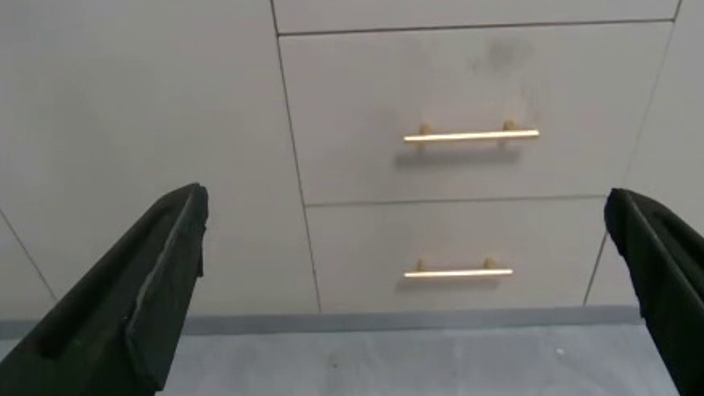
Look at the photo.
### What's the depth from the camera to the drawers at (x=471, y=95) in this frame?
24.2 in

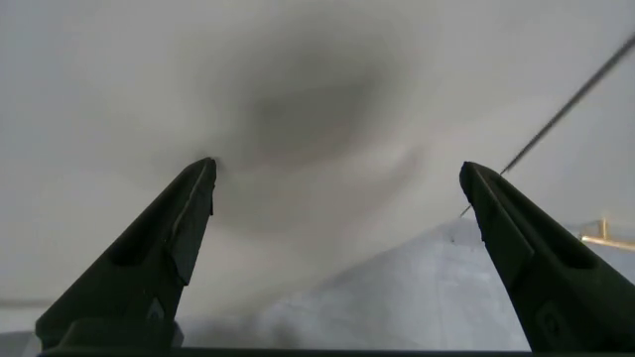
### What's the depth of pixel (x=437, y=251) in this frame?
25.4 in

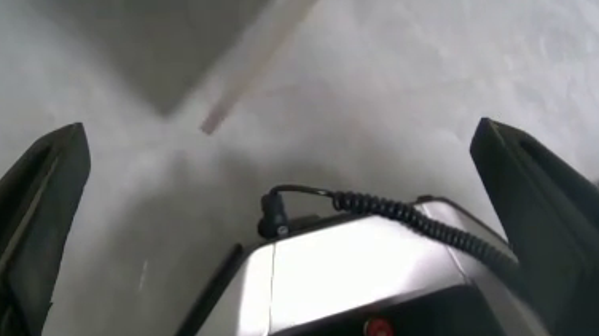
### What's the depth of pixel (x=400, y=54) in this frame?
35.4 in

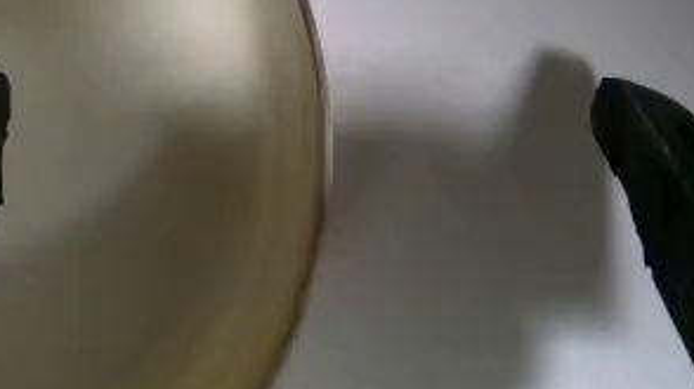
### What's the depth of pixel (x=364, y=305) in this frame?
5.9 in

